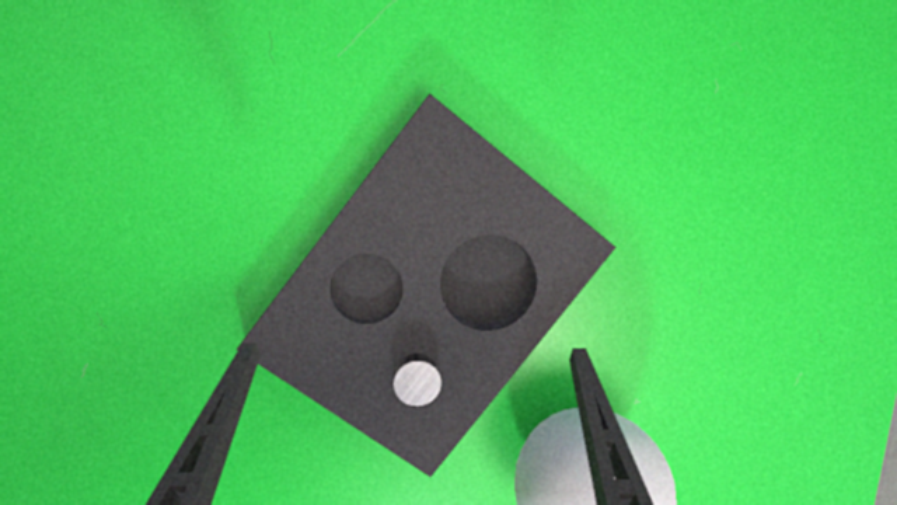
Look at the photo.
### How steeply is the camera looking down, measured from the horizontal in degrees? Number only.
79

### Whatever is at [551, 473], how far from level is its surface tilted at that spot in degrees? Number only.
63

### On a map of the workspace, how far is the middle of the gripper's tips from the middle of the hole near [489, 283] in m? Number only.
0.031

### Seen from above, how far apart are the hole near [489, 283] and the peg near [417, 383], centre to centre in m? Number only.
0.044

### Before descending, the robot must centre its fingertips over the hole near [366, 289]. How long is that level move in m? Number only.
0.020

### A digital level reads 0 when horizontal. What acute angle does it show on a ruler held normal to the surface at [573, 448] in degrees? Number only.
24

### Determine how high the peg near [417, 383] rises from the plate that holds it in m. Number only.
0.008

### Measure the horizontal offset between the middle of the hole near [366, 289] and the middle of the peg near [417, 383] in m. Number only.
0.038

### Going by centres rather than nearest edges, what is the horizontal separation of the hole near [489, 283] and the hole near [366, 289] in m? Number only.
0.045

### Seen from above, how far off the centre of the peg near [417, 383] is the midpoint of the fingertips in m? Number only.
0.022

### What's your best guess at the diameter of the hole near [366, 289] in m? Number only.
0.026

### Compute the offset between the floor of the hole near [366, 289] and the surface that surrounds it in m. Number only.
0.005

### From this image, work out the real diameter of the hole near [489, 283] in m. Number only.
0.036

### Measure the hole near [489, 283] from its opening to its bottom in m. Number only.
0.010

